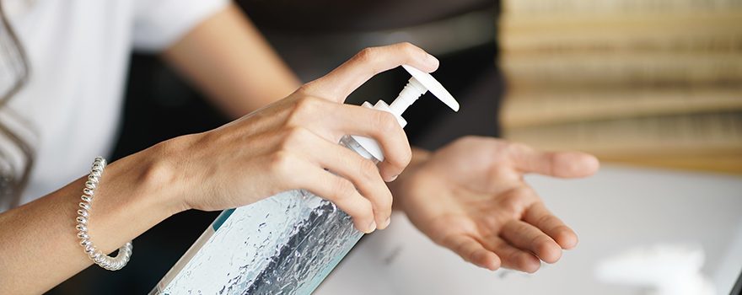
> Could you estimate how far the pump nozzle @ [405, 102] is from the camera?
Approximately 66.3 centimetres.
